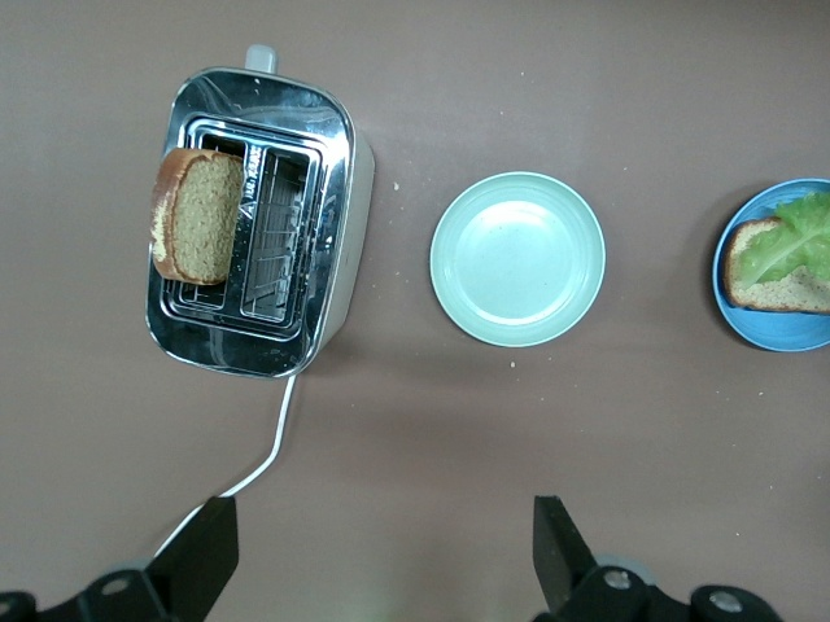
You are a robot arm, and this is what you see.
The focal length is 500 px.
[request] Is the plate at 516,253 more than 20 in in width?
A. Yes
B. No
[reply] B
